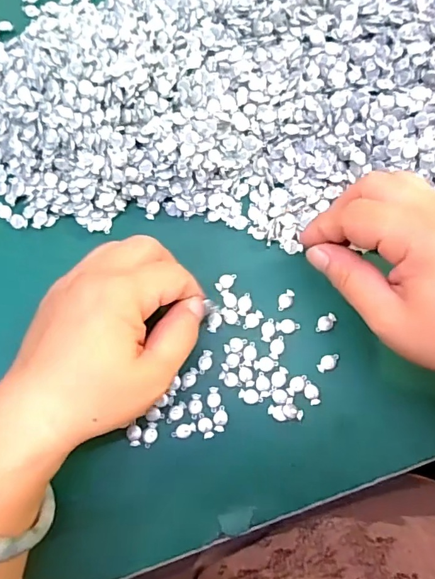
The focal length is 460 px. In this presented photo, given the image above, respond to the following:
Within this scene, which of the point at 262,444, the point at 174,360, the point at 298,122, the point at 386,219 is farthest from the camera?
the point at 298,122

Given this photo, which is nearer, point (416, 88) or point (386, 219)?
point (386, 219)

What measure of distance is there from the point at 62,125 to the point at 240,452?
0.22 m

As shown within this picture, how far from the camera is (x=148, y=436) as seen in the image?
10.65 inches

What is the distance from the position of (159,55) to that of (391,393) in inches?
9.98

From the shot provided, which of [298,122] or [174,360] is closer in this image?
[174,360]

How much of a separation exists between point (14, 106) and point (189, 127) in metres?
0.12

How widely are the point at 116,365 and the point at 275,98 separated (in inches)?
7.73

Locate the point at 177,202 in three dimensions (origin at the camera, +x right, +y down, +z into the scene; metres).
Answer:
(-0.025, -0.056, 0.297)

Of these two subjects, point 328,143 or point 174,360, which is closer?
point 174,360

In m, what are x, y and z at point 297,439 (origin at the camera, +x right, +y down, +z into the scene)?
(0.046, 0.087, 0.268)

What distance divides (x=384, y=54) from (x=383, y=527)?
266 mm

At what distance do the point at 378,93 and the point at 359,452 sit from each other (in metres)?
0.22

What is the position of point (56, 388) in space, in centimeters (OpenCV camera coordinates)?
(-7.0, 4.4, 20.5)

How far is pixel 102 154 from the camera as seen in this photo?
290 millimetres

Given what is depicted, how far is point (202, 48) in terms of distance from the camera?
0.30 m

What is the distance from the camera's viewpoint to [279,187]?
0.980 ft

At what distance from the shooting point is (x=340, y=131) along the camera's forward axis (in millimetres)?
288

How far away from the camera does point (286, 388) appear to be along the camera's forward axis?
274 millimetres

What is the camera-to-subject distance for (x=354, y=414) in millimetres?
272

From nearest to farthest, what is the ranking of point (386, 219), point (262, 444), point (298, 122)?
point (386, 219)
point (262, 444)
point (298, 122)

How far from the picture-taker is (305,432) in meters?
0.27

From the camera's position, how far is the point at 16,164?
302 mm
